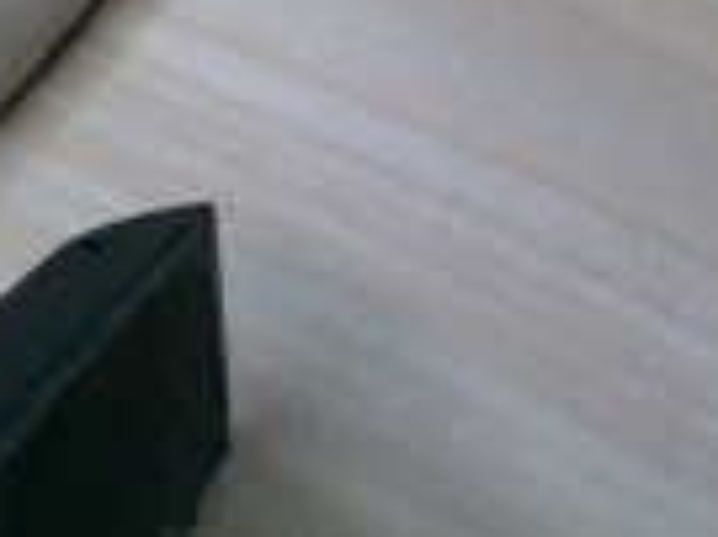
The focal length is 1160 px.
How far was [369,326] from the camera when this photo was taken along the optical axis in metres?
0.112

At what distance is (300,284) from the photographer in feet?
0.379

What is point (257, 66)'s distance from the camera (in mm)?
127

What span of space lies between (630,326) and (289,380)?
0.106 ft

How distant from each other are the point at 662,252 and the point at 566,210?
10 mm

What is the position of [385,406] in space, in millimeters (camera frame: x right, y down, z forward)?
(3, 13, 109)

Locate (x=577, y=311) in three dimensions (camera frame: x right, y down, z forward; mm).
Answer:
(21, 4, 110)

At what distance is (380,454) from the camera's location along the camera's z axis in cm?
10.7

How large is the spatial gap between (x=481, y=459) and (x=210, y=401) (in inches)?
0.99

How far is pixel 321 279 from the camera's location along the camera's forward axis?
0.378 ft

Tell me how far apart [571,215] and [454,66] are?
2.2cm

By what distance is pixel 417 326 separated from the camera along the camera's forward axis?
11.2 cm

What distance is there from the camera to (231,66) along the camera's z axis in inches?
5.02

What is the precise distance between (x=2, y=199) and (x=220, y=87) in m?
0.024

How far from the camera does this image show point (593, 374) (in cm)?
10.7

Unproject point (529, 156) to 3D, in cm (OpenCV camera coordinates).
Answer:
(1.8, -1.1, 11.7)

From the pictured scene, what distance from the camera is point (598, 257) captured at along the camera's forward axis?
0.111 m

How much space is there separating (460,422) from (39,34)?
6.2cm
